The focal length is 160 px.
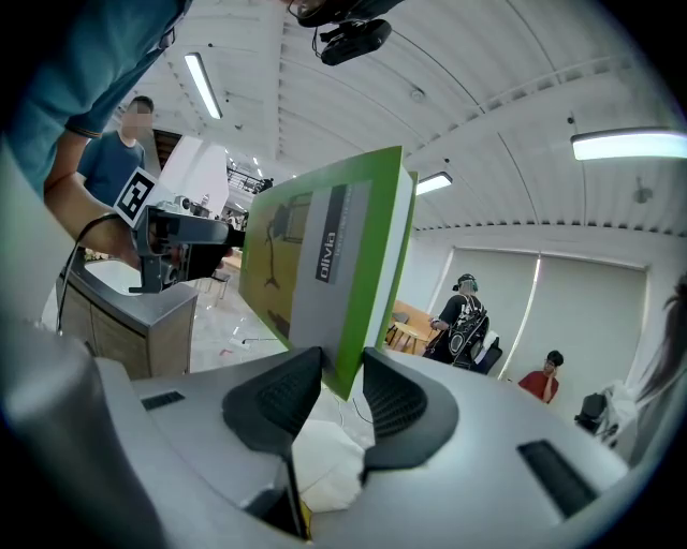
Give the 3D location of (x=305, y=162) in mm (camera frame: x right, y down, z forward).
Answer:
(-716, -1901, 2486)

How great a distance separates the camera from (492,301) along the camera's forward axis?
206.3cm

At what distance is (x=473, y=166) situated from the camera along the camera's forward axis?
1.319m

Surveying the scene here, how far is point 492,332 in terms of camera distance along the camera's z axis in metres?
1.850

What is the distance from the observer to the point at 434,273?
123.14 inches

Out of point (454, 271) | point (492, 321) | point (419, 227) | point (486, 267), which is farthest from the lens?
point (419, 227)

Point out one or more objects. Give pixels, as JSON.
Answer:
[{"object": "book", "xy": [323, 258]}]

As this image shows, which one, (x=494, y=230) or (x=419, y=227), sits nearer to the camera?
(x=494, y=230)

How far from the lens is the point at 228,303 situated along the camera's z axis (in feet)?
7.677

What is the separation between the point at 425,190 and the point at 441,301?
2.191 metres

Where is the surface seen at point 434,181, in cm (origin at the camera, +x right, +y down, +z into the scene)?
(93.2, -95.2, 148.0)

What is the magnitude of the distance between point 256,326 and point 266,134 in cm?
288.5

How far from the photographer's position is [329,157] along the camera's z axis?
7.142ft

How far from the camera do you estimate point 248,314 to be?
7.654ft

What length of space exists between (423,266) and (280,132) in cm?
366.2

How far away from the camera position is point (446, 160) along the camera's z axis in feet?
4.630

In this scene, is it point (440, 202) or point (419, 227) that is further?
point (419, 227)

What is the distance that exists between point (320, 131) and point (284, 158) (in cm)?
113.2
